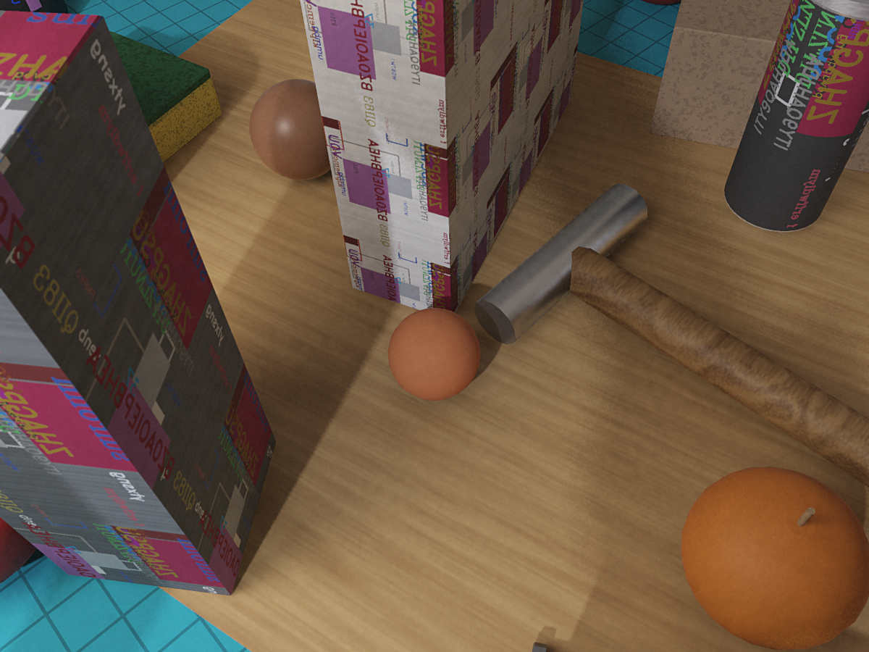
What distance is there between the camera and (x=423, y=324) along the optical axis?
1.122 feet

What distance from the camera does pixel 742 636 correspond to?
27.4 centimetres

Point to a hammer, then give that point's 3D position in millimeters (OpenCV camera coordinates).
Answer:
(668,329), at (110, 2, 361)

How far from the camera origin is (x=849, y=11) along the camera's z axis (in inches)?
12.69

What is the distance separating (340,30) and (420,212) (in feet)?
0.287

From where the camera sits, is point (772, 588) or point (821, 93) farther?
point (821, 93)

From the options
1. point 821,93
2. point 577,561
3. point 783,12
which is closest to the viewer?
point 577,561

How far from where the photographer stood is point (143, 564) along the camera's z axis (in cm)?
29.6

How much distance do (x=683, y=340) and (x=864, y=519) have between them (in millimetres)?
105

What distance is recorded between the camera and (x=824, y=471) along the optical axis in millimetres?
339

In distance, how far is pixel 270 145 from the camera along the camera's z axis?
0.427 meters

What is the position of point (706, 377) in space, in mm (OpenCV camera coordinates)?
(126, 24, 357)

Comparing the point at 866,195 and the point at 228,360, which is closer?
the point at 228,360

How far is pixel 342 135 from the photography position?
12.82 inches

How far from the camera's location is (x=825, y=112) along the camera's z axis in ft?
1.175

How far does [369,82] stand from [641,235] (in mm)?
196

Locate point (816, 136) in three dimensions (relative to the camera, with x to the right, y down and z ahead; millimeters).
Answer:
(183, -91, 369)

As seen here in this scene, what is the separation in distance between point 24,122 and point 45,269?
3.2 cm
